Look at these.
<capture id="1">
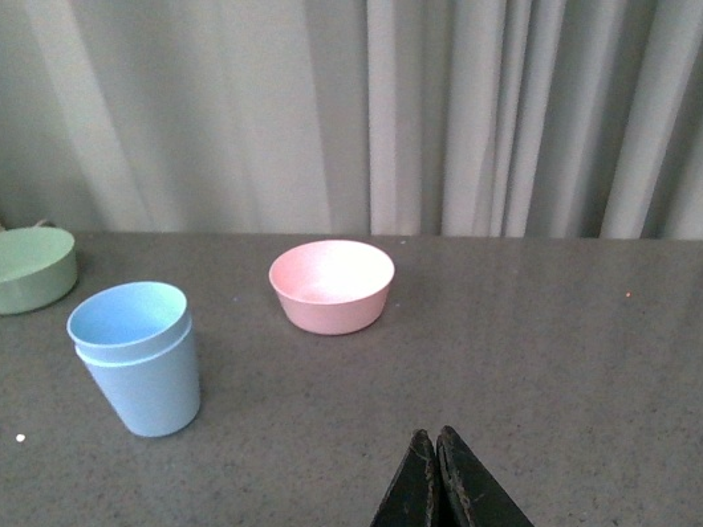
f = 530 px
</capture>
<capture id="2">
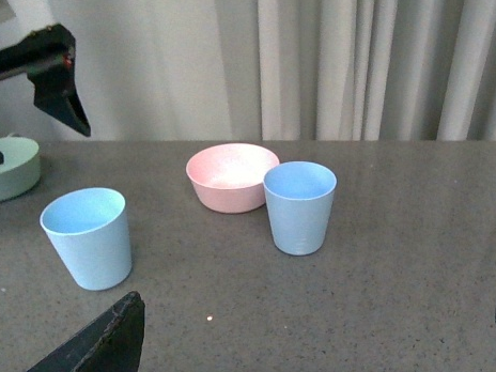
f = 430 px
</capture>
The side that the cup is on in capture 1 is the left.
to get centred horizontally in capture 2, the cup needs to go right.
